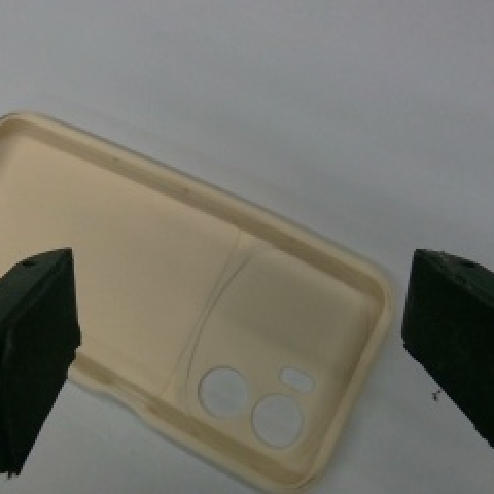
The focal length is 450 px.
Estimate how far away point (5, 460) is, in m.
0.068
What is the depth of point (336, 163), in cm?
17.0
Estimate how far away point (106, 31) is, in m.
0.193
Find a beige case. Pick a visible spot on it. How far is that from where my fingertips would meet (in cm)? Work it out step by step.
Where the fingertips would meet: pixel (236, 272), depth ~ 11.2 cm
Beige case: pixel (235, 311), depth ~ 16.4 cm
Forward = object depth - fingertip depth = 16.4 - 11.2 = 5.2 cm
Right of the fingertips ~ 0.4 cm
Down from the fingertips ~ 1.7 cm
Distance = sqrt(forward**2 + right**2 + down**2) = sqrt(5.2**2 + 0.4**2 + 1.7**2) = 5.5 cm
